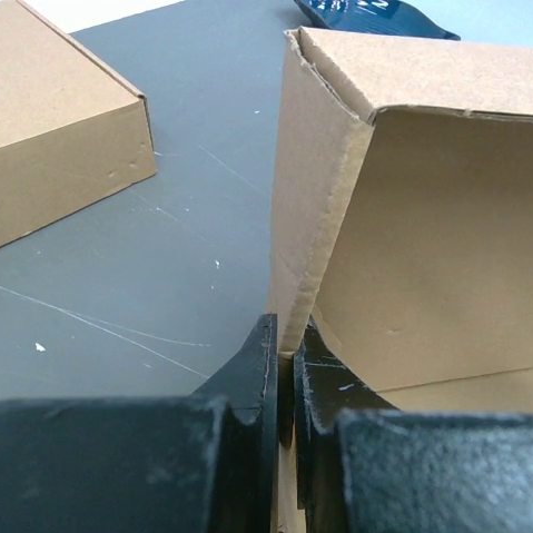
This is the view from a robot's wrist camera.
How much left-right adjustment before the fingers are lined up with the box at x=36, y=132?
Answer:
15 centimetres left
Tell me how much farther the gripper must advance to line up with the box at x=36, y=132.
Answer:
about 14 centimetres
